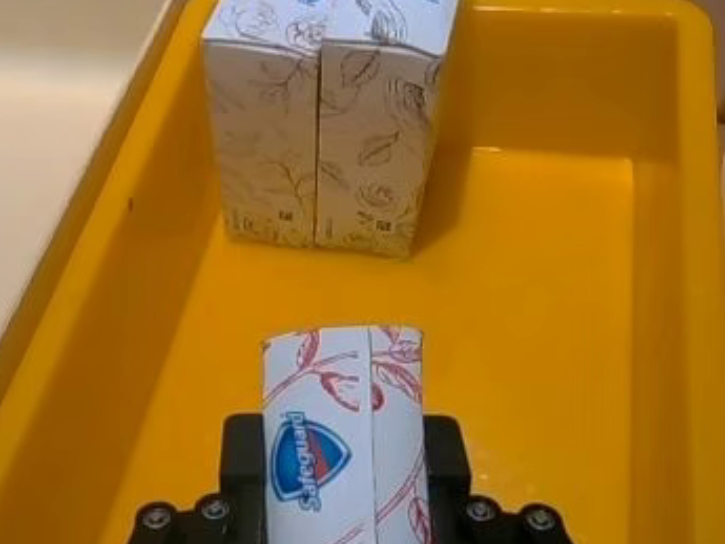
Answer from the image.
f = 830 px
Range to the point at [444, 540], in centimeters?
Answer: 15.0 centimeters.
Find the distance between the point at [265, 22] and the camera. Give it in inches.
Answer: 9.4 inches.
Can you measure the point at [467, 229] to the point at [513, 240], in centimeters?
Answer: 1.7 centimeters.
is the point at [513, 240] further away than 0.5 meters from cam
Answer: No.
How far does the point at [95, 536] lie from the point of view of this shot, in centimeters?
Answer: 24.9 centimeters.
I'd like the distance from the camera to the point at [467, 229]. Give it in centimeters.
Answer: 31.7 centimeters.
